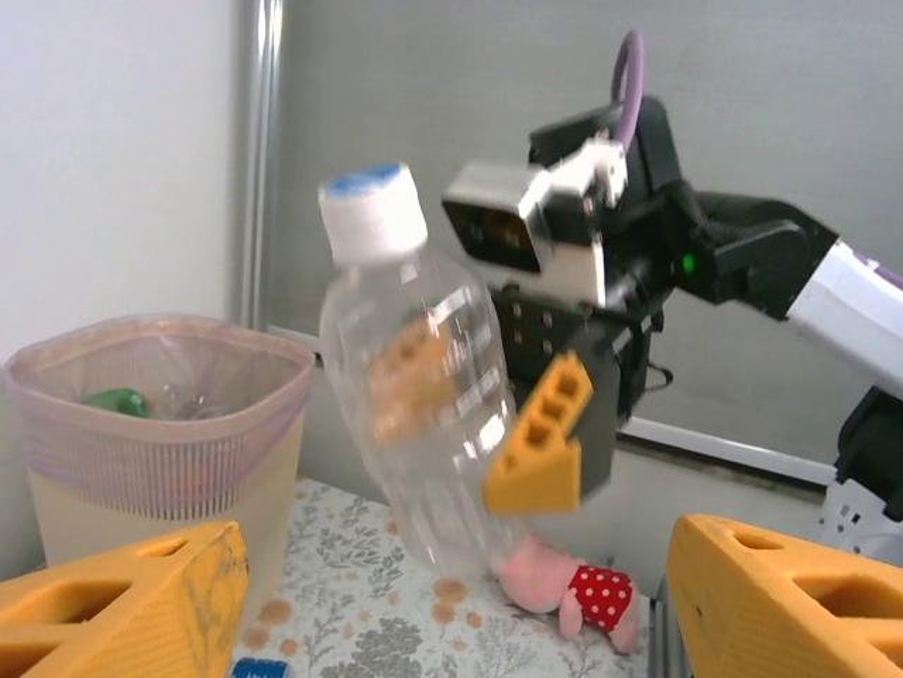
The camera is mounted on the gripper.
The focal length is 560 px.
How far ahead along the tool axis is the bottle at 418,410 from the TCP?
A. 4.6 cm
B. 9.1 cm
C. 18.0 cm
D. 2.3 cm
B. 9.1 cm
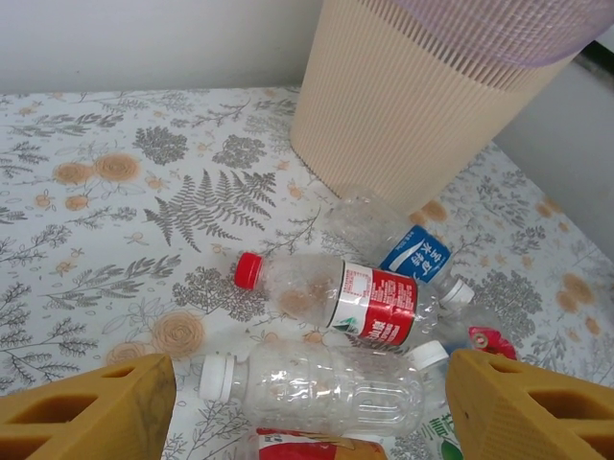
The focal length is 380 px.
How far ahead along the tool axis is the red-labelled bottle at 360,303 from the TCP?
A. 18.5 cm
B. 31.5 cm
A. 18.5 cm
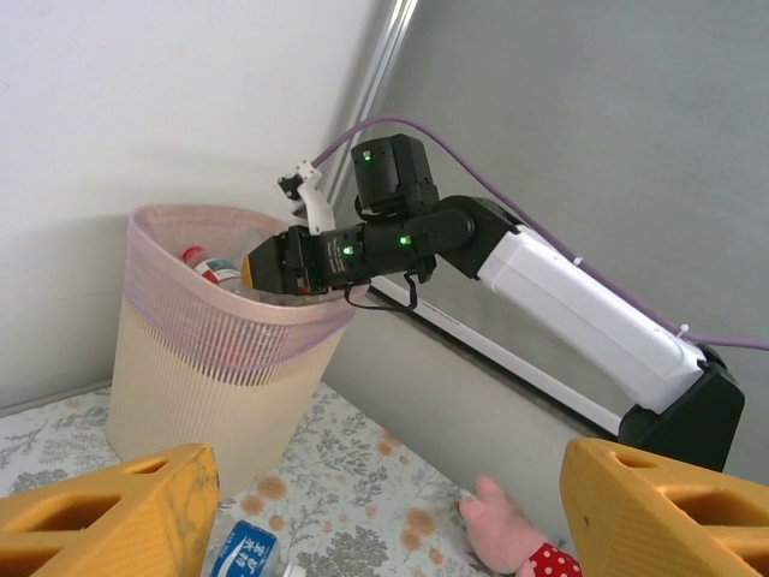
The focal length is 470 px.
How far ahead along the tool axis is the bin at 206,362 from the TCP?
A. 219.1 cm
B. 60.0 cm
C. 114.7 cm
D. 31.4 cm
D. 31.4 cm
